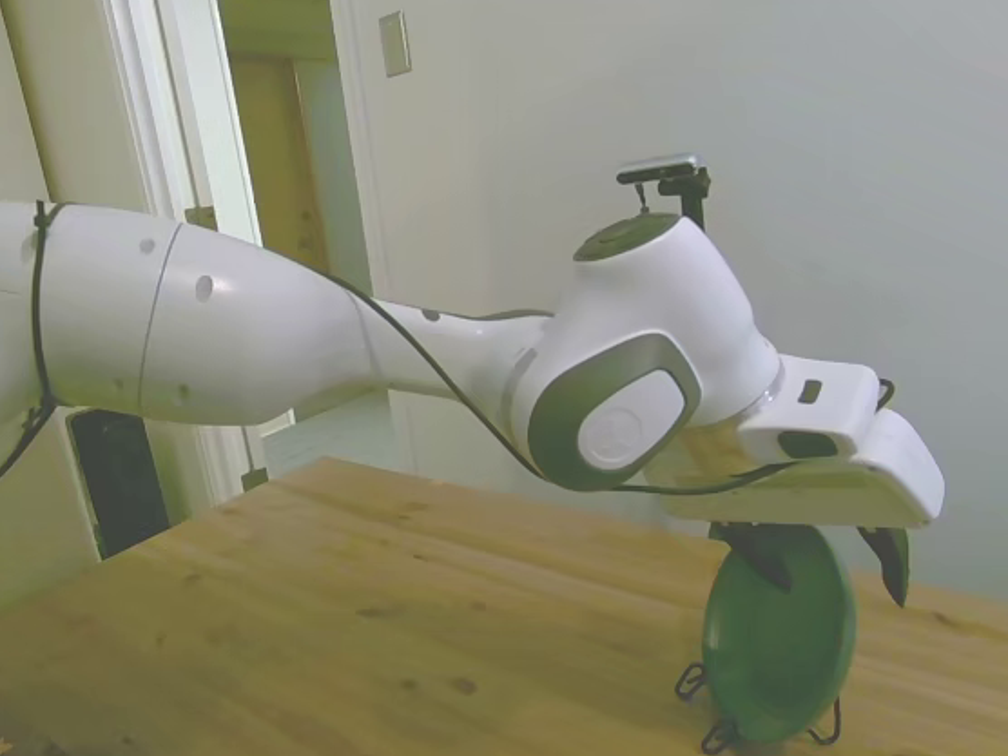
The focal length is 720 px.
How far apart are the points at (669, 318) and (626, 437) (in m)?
0.076
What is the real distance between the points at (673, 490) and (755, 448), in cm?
12.1
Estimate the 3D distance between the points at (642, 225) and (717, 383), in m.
0.108
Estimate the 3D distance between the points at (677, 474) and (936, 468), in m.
0.166
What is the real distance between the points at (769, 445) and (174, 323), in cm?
35.8
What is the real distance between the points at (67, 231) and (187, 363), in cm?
8.6
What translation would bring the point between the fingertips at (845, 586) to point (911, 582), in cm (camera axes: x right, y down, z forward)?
2.2, -1.5, -4.2
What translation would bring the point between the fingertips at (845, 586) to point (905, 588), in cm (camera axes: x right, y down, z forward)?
1.2, -1.4, -5.1
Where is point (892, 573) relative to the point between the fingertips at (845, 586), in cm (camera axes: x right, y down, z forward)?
0.0, -2.5, -5.6
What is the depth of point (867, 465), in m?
0.429
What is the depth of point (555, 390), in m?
0.418
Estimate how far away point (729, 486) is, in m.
0.525
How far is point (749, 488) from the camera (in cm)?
51.4
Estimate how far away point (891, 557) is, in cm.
49.0
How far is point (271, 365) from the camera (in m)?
0.372
